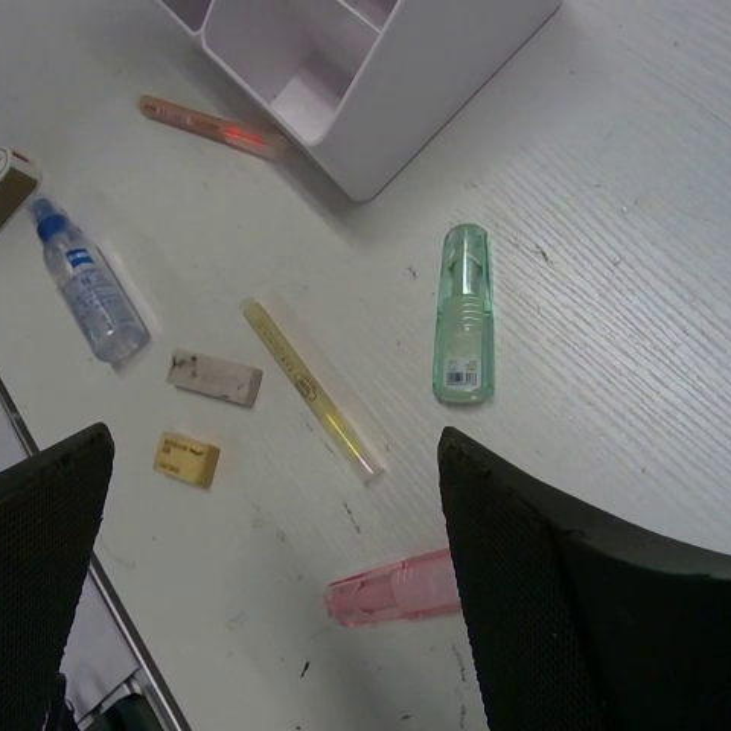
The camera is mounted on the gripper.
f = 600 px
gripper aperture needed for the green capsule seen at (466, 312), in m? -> 0.025
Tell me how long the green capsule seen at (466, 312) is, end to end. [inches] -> 3.4
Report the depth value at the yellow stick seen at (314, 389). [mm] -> 304
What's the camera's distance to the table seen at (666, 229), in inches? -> 10.1
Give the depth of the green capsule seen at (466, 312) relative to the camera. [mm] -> 271
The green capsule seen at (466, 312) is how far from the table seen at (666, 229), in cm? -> 9.1
